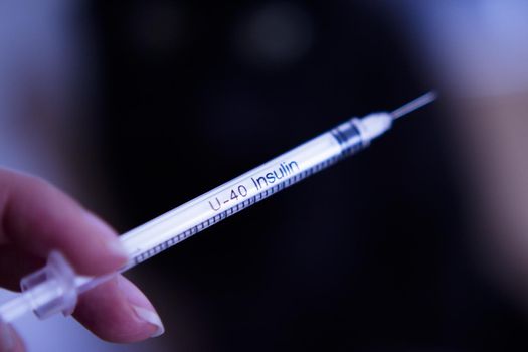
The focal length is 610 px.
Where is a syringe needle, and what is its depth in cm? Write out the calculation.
Pixel: (414, 105)
Edge pixels: (392, 116), (435, 93)
Size in the image = sqrt((435 - 392)**2 + (116 - 93)**2) = 49 px
Real size ~ 1.2 cm
Distance = focal length * real size / size in the image = 610 * 1.2 / 49 = 14.9 cm
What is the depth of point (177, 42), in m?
0.157
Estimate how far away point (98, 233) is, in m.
0.098
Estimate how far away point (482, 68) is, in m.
0.148
